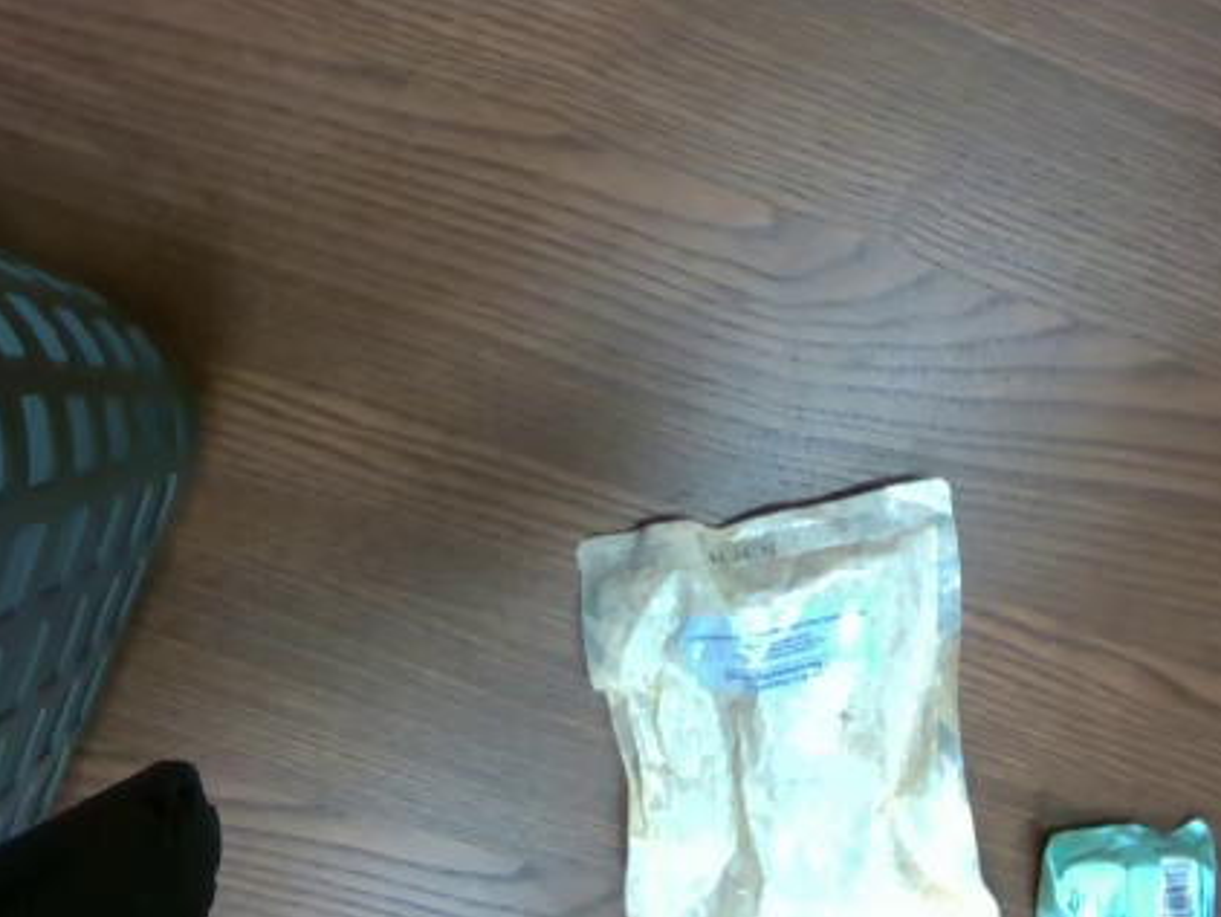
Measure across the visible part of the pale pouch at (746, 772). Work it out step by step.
Real span ≈ 13.4 cm
Edges: (632, 787), (959, 745)
Span in pixels = √((959 − 632)² + (787 − 745)²) = 330 px
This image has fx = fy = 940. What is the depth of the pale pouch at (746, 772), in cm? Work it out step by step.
Depth = focal length × real span / span in pixels = 940 × 13.4 / 330 = 38.2 cm
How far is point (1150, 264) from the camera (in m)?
0.381
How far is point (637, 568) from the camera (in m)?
0.378
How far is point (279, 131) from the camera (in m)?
0.348
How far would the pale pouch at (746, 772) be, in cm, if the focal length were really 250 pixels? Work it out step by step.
Depth = focal length × real span / span in pixels = 250 × 13.4 / 330 = 10.2 cm
